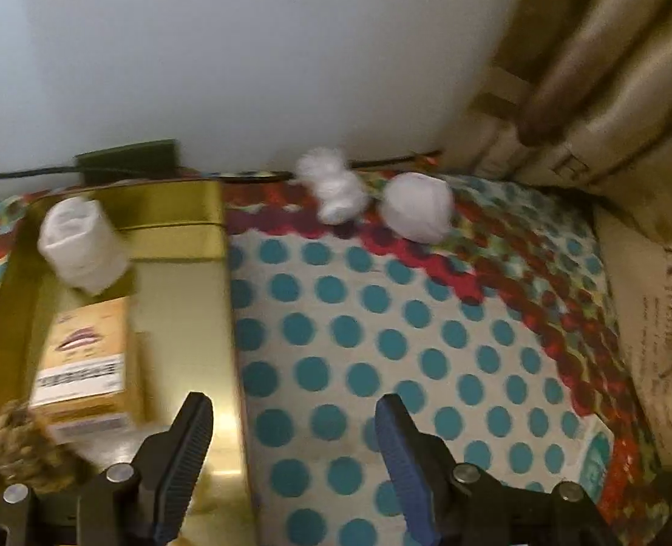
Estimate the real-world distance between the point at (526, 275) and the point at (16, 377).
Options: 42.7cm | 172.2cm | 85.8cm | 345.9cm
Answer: 42.7cm
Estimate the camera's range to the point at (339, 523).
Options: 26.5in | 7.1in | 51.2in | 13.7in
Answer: 7.1in
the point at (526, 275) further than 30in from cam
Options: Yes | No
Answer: No
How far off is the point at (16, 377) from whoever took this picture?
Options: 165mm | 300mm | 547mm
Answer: 165mm
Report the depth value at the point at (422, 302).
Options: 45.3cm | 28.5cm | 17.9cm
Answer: 28.5cm
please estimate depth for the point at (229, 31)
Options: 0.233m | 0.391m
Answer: 0.233m
